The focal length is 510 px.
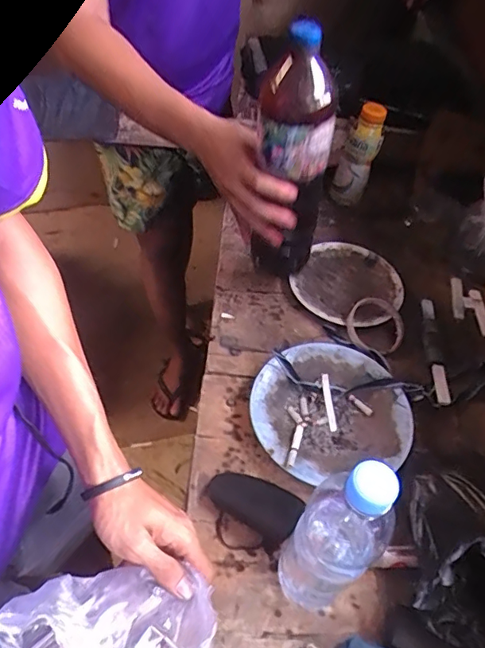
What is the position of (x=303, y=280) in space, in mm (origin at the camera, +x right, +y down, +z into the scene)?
(90, -64, 751)

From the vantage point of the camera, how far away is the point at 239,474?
57.3 centimetres

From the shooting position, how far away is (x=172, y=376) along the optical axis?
5.053 feet

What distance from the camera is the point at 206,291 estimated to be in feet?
5.927

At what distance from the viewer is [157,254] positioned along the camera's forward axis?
1.415 m

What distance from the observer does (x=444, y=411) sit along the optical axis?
0.638m

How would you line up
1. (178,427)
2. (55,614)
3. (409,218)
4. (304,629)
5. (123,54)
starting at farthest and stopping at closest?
1. (178,427)
2. (409,218)
3. (123,54)
4. (304,629)
5. (55,614)

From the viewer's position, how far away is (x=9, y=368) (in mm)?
392

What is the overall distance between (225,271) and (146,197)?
0.462 m

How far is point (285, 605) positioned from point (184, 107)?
0.582 m

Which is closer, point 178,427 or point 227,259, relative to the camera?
point 227,259

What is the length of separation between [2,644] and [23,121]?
1.256ft

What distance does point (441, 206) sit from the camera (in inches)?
34.15

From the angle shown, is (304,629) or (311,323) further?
(311,323)

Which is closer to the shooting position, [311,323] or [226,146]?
[226,146]

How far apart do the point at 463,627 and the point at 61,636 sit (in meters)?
0.331

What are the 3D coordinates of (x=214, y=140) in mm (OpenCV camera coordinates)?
(-35, -227, 625)

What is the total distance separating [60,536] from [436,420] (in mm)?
509

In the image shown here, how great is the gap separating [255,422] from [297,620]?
0.662 feet

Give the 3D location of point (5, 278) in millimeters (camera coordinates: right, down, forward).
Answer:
(-204, -39, 436)

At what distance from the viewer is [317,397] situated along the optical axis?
634 mm

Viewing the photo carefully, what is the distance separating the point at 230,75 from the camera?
1.131 meters

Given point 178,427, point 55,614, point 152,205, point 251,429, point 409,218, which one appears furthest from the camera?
point 178,427
